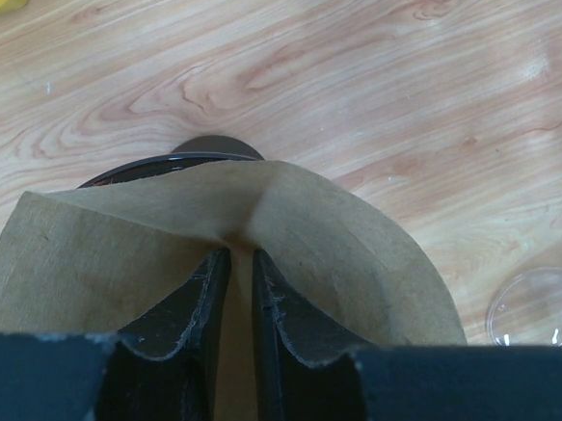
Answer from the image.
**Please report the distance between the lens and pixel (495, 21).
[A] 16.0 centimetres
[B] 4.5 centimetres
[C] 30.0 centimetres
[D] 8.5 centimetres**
C

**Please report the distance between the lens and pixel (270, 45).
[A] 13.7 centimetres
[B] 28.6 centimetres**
B

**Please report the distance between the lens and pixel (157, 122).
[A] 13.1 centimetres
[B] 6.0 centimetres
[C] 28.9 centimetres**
C

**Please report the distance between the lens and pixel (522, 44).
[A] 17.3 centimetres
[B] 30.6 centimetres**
B

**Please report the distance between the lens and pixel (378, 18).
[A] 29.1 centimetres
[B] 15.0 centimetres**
A

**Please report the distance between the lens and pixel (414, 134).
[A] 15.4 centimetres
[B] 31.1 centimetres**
B

